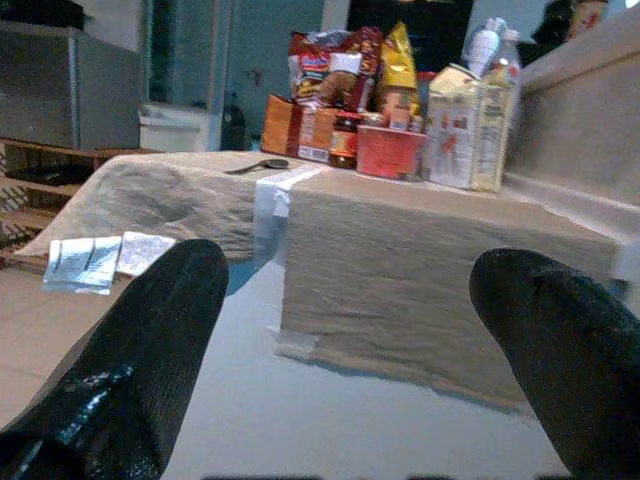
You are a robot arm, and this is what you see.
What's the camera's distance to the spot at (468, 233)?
16.1 inches
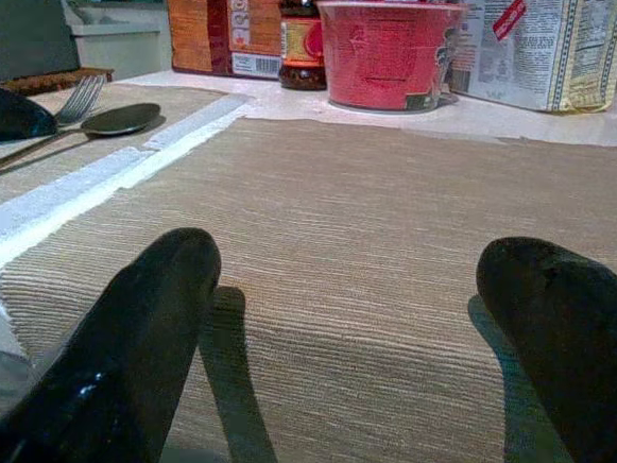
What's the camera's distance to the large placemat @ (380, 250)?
5.8 inches
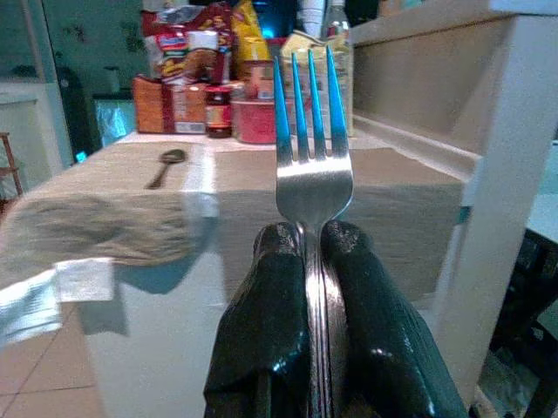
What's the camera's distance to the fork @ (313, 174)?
4.6 inches
